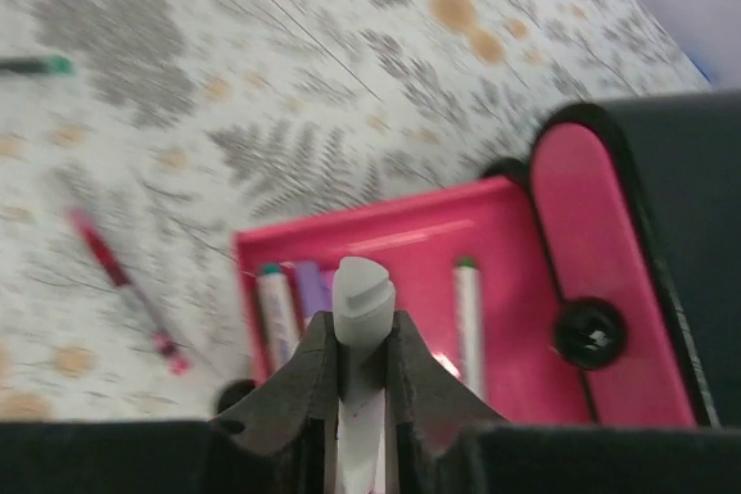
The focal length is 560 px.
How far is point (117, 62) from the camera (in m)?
0.353
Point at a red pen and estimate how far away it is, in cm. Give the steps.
Position in the image: (147, 318)
Edge pixels: (55, 179), (183, 371)
Apparent size = √((183 − 55)² + (371 − 179)²) = 231 px
Real size ≈ 13.7 cm
Depth = focal length × real size / apparent size = 560 × 13.7 / 231 = 33.2 cm
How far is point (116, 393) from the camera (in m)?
0.308
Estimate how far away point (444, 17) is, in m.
0.438
